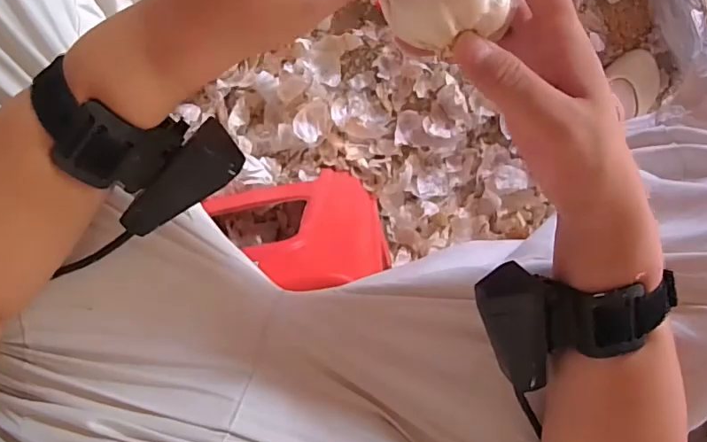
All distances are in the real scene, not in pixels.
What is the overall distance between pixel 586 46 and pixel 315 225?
35.8 cm

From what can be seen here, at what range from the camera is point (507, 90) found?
0.215 meters

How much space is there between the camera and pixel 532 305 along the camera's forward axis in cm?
26.6

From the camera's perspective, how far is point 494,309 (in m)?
0.271

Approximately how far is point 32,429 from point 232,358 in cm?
14.1

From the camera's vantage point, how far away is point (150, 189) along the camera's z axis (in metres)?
0.259

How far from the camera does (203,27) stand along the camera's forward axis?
0.199m

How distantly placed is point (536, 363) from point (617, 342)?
0.151 ft

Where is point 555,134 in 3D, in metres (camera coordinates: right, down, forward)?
(0.083, -0.034, 0.212)

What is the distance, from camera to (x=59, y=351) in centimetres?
30.2

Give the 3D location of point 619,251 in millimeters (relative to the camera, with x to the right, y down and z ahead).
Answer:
(129, 17, 241)

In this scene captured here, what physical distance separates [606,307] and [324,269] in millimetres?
280

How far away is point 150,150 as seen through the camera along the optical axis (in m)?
0.249

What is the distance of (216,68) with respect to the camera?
213 millimetres

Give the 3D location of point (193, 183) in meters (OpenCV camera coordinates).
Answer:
(-0.077, -0.018, 0.257)

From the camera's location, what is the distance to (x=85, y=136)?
0.699ft
